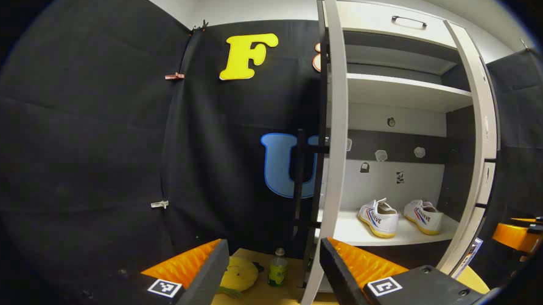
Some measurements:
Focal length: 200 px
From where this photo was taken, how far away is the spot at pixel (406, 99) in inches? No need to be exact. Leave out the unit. 20
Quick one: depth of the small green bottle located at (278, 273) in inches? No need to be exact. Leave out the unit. 22
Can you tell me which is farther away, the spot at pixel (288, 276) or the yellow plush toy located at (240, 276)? spot at pixel (288, 276)
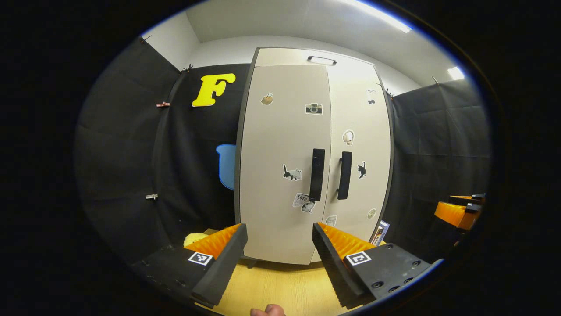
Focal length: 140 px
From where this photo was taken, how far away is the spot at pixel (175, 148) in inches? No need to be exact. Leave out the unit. 29
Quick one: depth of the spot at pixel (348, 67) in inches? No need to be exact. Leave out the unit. 16
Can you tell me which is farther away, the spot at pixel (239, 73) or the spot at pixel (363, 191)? spot at pixel (239, 73)
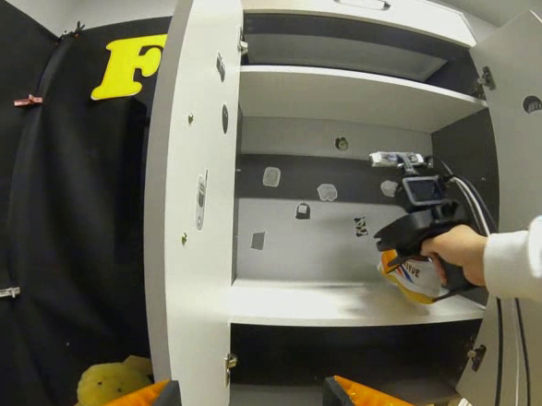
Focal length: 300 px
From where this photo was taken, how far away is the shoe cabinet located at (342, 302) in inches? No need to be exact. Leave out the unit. 19
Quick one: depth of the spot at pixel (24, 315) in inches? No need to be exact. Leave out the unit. 24
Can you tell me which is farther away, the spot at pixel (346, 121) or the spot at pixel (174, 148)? spot at pixel (346, 121)
